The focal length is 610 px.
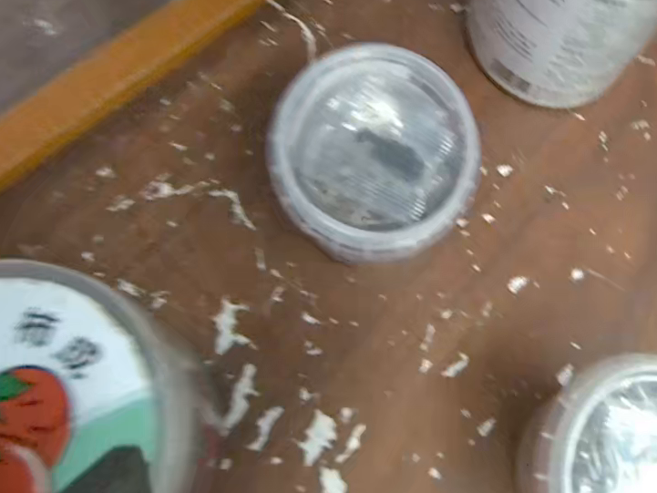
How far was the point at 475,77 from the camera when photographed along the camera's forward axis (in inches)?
10.81

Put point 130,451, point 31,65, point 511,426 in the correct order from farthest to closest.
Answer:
point 31,65
point 511,426
point 130,451

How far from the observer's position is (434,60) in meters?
0.28

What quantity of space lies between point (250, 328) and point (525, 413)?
0.362ft

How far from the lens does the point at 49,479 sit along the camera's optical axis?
6.26 inches

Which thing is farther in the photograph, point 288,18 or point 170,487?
point 288,18

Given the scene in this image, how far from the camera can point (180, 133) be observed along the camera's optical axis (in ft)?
0.88

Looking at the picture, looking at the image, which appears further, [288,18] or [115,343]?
[288,18]

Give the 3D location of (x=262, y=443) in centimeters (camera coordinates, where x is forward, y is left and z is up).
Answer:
(24.3, 2.0, -6.3)

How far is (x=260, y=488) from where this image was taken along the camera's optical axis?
0.785 feet

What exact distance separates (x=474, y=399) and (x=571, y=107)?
0.13m

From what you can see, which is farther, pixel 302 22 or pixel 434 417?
pixel 302 22

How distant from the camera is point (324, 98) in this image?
20.5 centimetres

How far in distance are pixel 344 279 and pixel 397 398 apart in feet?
0.15

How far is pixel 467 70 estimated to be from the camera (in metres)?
0.28

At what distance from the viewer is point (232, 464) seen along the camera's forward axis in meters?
0.24

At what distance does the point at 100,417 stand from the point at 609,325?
0.19m

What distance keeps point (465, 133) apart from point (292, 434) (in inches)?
4.73

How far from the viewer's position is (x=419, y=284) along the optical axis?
25.4 centimetres

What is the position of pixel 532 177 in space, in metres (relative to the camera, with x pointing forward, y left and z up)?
(0.264, -0.092, 0.029)

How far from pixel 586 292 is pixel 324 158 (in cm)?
13.0

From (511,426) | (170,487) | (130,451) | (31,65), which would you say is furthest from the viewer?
(31,65)

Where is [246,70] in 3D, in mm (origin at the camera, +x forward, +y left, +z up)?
(274, 35, 74)
